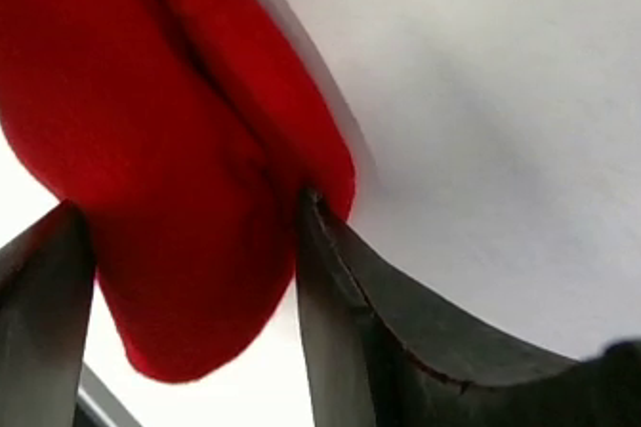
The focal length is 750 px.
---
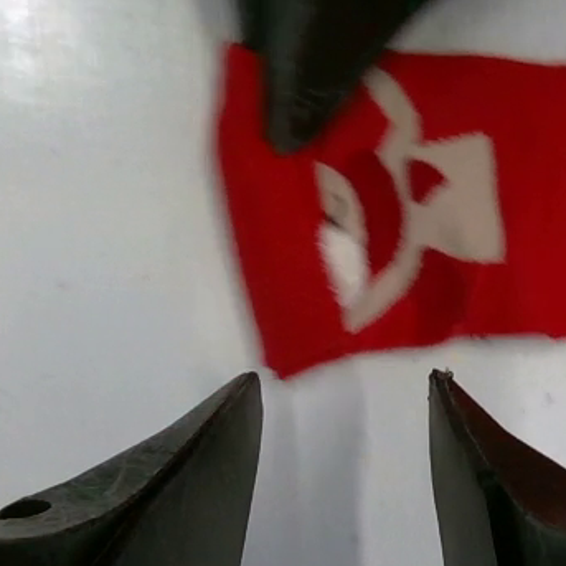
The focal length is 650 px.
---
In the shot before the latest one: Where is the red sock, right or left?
left

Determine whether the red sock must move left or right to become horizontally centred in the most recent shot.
left

